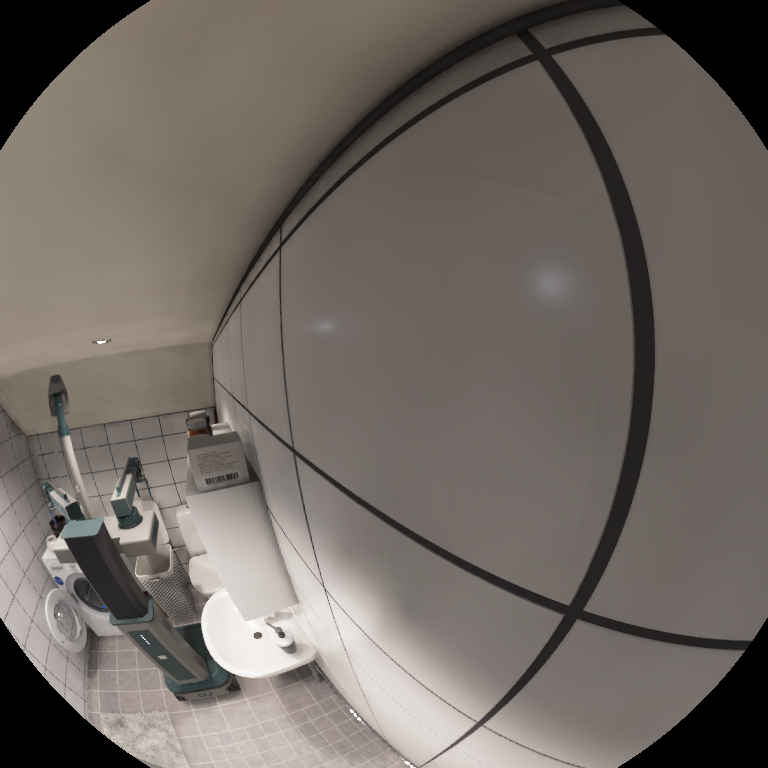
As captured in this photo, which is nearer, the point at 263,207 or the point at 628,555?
the point at 628,555

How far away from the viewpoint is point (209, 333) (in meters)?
1.01

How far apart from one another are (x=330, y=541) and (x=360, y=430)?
141 millimetres

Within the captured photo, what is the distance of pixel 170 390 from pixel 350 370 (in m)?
1.95

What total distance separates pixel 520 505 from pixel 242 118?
0.726 feet

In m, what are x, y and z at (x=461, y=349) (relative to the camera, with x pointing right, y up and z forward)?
(0.026, 0.012, 0.088)

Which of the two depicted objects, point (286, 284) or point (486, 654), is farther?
point (286, 284)

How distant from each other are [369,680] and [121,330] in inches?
40.94

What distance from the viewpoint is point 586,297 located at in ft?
0.17

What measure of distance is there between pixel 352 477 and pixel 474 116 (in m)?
0.19

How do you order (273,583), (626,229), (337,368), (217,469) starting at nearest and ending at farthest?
1. (626,229)
2. (337,368)
3. (217,469)
4. (273,583)

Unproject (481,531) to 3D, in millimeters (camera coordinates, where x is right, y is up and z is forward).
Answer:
(37, -56, 87)

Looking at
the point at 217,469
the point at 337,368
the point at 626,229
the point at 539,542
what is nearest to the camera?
the point at 626,229

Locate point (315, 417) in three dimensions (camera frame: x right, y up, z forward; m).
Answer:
(-0.050, -0.024, 0.192)

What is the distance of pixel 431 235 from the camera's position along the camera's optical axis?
0.294 feet

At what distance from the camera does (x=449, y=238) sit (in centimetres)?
8.4

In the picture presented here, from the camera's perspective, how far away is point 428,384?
10.2 cm

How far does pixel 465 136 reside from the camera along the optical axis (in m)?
0.07

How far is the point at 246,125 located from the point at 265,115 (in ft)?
0.04

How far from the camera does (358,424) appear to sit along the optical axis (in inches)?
5.72

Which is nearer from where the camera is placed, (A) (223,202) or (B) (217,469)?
(A) (223,202)

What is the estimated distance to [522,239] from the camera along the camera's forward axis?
2.51 inches

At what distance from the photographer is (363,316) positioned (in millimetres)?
130
